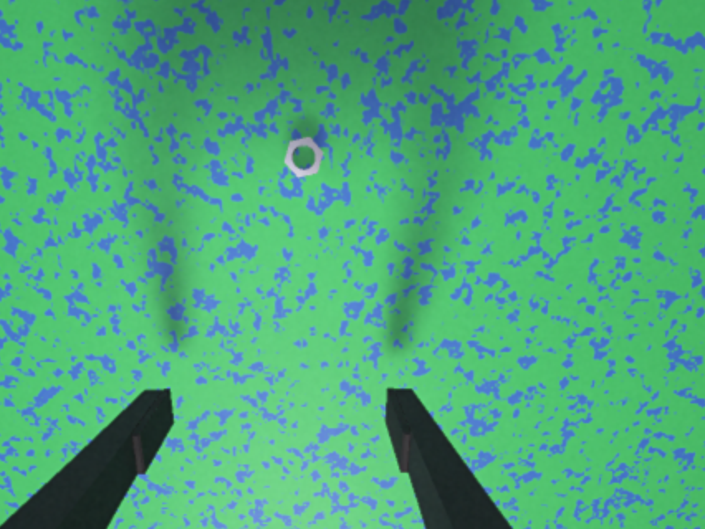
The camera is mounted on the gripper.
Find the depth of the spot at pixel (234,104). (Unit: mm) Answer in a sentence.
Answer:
I'd say 121 millimetres.
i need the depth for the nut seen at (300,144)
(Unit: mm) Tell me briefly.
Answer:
119 millimetres.
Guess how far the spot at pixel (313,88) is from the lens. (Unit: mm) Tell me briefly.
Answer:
Approximately 122 millimetres.
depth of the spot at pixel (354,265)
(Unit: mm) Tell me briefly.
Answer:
Depth: 132 millimetres.
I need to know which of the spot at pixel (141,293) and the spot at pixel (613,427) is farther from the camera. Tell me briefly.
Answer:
Probably the spot at pixel (613,427).
